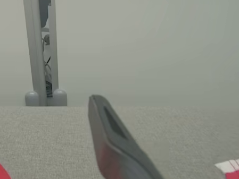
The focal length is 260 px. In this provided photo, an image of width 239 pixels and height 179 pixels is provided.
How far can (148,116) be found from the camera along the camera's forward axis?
0.415 m

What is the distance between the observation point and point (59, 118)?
0.389 m

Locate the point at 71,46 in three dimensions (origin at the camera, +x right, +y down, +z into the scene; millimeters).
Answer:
(-115, -108, 649)

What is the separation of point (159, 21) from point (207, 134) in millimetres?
338

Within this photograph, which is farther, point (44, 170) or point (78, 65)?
point (78, 65)

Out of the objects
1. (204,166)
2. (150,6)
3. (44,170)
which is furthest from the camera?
(150,6)

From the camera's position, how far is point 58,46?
2.115 ft

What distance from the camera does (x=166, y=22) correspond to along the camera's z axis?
2.142ft

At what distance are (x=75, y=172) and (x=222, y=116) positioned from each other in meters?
0.244

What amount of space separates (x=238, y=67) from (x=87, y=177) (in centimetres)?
56.2

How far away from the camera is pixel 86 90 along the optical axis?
71.4cm

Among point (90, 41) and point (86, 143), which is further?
point (90, 41)

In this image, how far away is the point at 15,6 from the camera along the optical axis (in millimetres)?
573

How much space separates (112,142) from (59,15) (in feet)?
1.874

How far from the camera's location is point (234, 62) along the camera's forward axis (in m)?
0.726

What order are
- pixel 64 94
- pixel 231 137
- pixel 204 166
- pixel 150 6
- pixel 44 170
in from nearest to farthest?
pixel 44 170 → pixel 204 166 → pixel 231 137 → pixel 150 6 → pixel 64 94

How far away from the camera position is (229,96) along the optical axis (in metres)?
0.772

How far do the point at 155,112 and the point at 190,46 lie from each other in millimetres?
314

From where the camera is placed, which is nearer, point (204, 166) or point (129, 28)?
point (204, 166)

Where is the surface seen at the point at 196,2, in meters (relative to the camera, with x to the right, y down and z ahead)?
(0.160, -0.189, 0.641)

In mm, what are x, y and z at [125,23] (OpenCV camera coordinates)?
(12, -153, 640)

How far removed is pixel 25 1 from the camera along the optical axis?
1.882 feet

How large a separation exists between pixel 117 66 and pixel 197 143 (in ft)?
1.192
